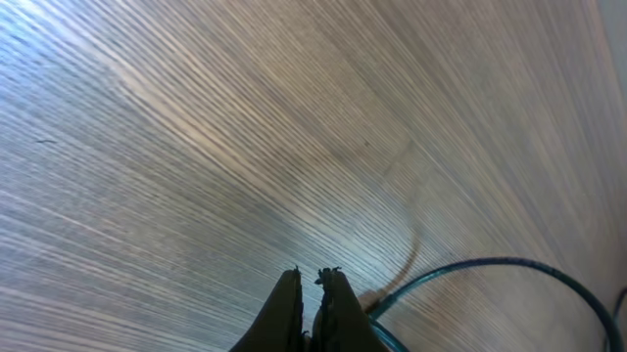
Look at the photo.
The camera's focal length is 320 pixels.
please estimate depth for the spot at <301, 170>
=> Measured from the camera, the spot at <301, 170> is 7.6 in away.
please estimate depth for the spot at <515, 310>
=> Measured from the camera, the spot at <515, 310> is 14.0 in away.
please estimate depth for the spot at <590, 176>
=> Measured from the camera, the spot at <590, 176> is 15.7 in away.
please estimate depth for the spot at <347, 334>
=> Measured from the camera, the spot at <347, 334> is 2.4 in away.
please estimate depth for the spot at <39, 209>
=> Measured from the camera, the spot at <39, 209> is 5.2 in away.
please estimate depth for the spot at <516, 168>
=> Measured from the camera, the spot at <516, 168> is 12.3 in away.
